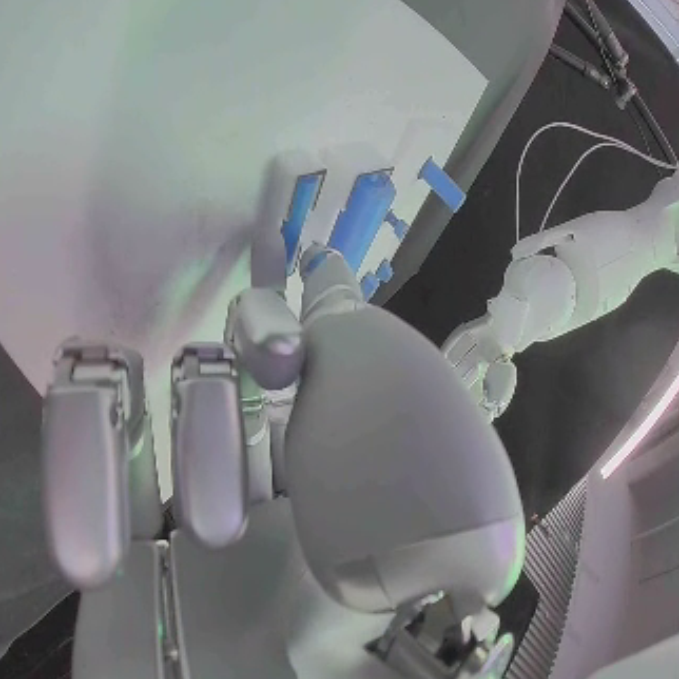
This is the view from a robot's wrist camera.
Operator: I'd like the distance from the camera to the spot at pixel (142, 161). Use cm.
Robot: 6.2 cm.
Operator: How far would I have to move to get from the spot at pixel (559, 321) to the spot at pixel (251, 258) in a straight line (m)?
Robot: 0.358 m.
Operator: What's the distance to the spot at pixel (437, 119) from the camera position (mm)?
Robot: 203 mm.
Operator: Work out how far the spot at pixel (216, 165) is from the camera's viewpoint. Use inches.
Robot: 3.4 in.
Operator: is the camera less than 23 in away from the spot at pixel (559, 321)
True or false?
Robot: True.
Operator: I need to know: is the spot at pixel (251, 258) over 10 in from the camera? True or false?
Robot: False.
